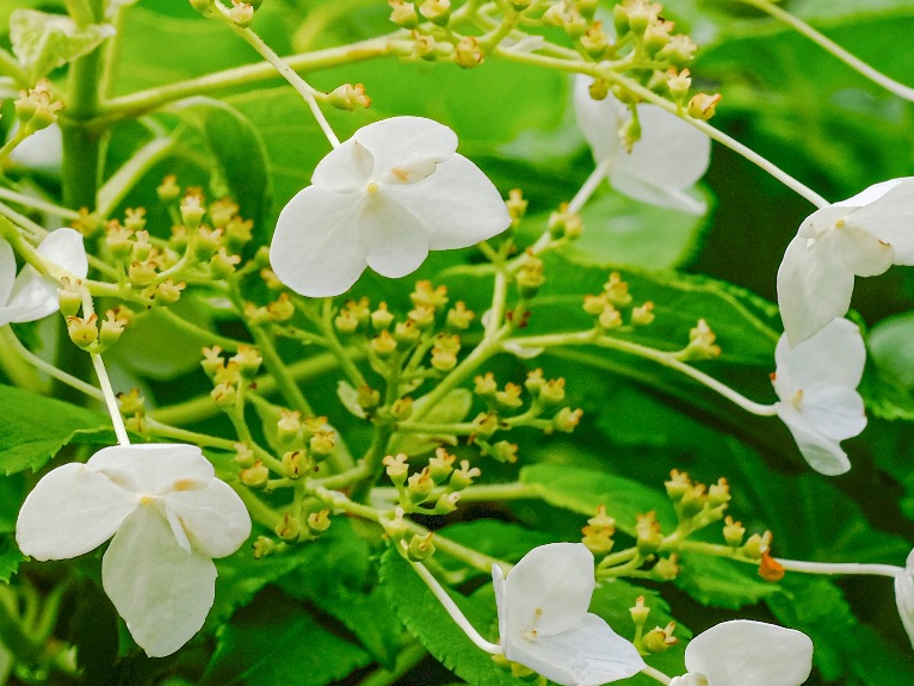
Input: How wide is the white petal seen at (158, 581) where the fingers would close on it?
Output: 1.7cm
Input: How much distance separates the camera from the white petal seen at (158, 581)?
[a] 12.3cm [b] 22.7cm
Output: [b] 22.7cm
